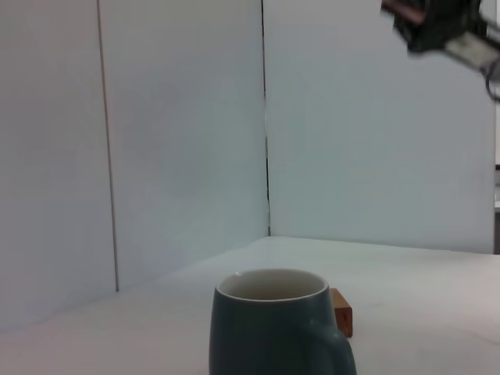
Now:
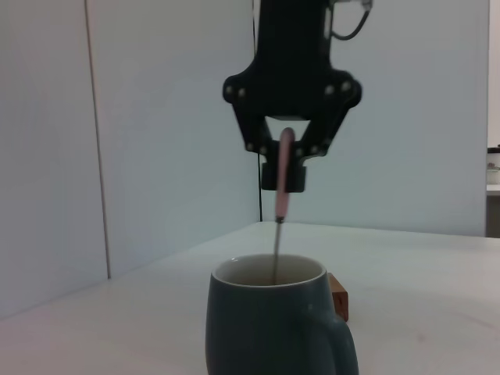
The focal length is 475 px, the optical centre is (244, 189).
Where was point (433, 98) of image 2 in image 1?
[439, 115]
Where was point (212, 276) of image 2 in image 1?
[216, 290]
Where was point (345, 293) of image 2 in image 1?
[350, 308]
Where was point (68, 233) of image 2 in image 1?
[77, 246]
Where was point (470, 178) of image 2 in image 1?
[477, 195]
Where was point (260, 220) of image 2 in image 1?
[268, 235]
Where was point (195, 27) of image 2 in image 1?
[204, 46]
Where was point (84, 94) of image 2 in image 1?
[95, 110]
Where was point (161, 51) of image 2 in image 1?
[170, 69]
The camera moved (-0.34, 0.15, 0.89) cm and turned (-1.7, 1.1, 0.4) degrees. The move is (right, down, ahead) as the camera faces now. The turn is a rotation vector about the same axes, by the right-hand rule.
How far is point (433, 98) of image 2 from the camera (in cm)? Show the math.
Same point in image 1: (439, 115)
Lens distortion: small
Without the rotation = (439, 115) rotated by (1.7, -1.1, -0.4) degrees = (429, 100)
Parallax in x = 429 - 433 = -4 px, too small to triangulate
Depth by eye ≈ 82.3 cm
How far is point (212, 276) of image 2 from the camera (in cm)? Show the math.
Same point in image 1: (216, 290)
Lens distortion: small
Without the rotation = (216, 290) rotated by (1.7, -1.1, -0.4) degrees = (208, 276)
Parallax in x = 208 - 212 = -4 px, too small to triangulate
Depth by eye ≈ 33.2 cm
